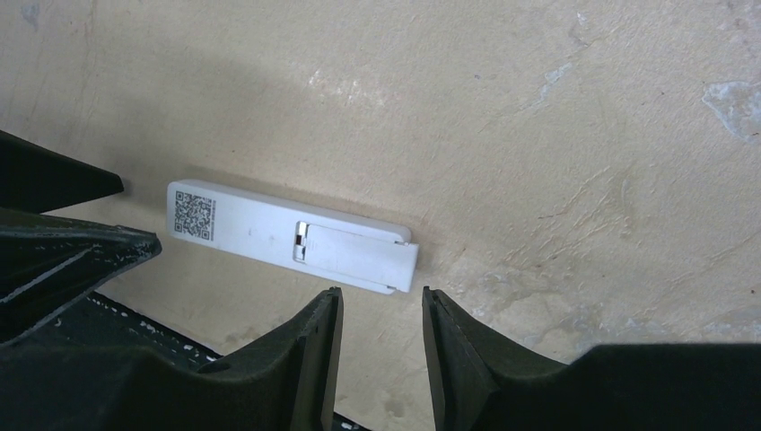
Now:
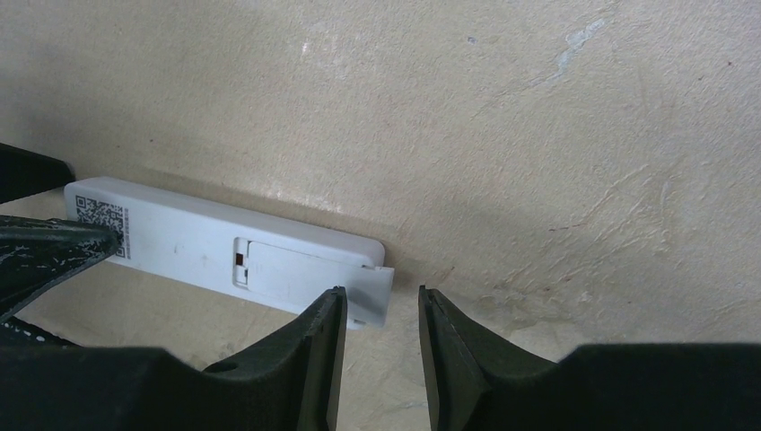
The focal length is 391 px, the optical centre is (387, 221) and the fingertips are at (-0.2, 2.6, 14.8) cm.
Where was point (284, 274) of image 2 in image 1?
[334, 250]
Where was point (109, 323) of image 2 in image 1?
[182, 301]
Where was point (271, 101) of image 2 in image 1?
[328, 121]
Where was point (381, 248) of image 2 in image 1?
[409, 232]
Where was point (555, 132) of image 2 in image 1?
[540, 143]
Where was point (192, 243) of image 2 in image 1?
[263, 227]
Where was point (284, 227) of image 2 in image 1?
[334, 215]
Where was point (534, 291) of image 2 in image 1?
[528, 267]
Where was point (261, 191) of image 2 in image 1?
[316, 189]
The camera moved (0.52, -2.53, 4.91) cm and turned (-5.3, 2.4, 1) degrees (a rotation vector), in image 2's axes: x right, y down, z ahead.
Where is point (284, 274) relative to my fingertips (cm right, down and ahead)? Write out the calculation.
In image 1: (334, 250)
Lens distortion: small
Corrected for the turn = (334, 250) rotated by (5.3, -2.4, -1) degrees = (318, 215)
Shift in y = 215 - 274 = -59 px
Pixels from centre = 215 - 221 = -6 px
Depth = (focal length * move down - pixels from centre * move ahead) / shift = (391 * (-2.53) - (-6) * 4.91) / (-59) = (-989.23 - (-29.46)) / (-59) = -959.77 / (-59) = 16.3 cm
Right of the camera = (x - centre x) * depth / focal length = (284 - 387) * 16.3 / 391 = -4.3 cm
Down from the camera = (y - centre y) * depth / focal length = (274 - 221) * 16.3 / 391 = 2.2 cm
From the fingertips = (right, down, depth) - fingertips = (-4.3, 2.2, 16.3) - (-0.2, 2.6, 14.8) = (-4.1, -0.4, 1.5) cm
Would closing now pinch that exact spot? maybe
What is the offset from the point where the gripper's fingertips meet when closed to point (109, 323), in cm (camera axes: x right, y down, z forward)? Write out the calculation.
In image 1: (182, 301)
Lens distortion: small
Corrected for the turn = (182, 301) rotated by (5.3, -2.4, -1) degrees = (165, 269)
Shift in x = 165 - 109 = 56 px
Pixels from centre = 165 - 387 = -222 px
Depth = (focal length * move right - pixels from centre * move ahead) / shift = (391 * 0.52 - (-222) * 4.91) / 56 = (203.32 - (-1090.02)) / 56 = 1293.34 / 56 = 23.1 cm
Right of the camera: about -16.7 cm
Down from the camera: about 6.1 cm
From the fingertips = (right, down, depth) - fingertips = (-16.7, 6.1, 23.1) - (-0.2, 2.6, 14.8) = (-16.5, 3.5, 8.3) cm
Would closing now pinch that exact spot? no
